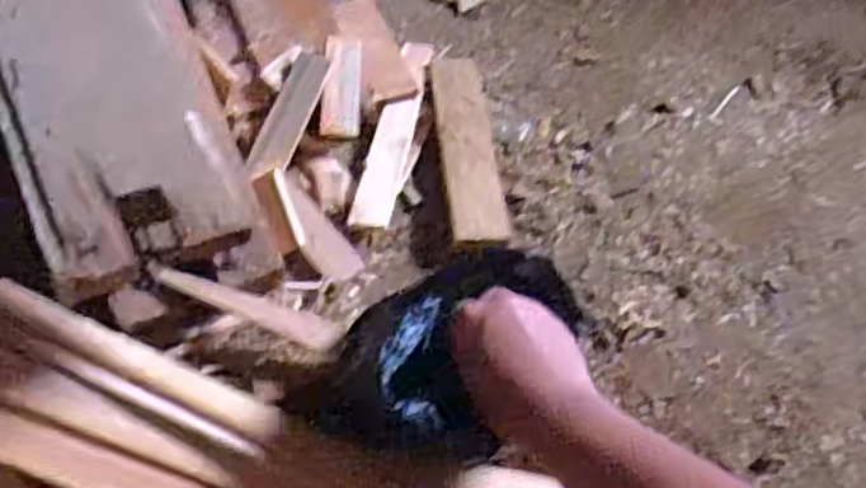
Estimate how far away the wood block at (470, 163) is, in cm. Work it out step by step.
Opposite edges: (447, 59), (484, 244)
Real span ≈ 18.6 cm
Span in the image = √((484 - 447)² + (244 - 59)²) = 189 px
Focal length ≈ 840 px
Distance = focal length × real span / span in the image = 840 × 18.6 / 189 = 82.7 cm
